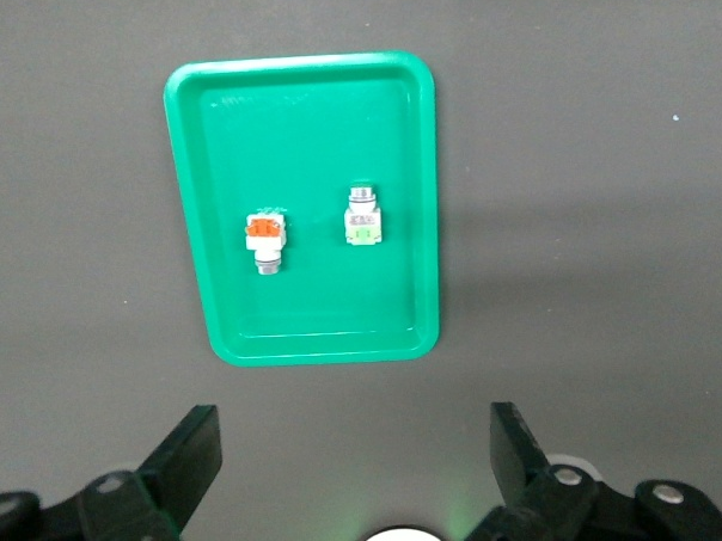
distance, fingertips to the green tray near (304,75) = 387 millimetres.
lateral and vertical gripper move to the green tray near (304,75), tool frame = Left by 71 millimetres, then up by 217 millimetres.
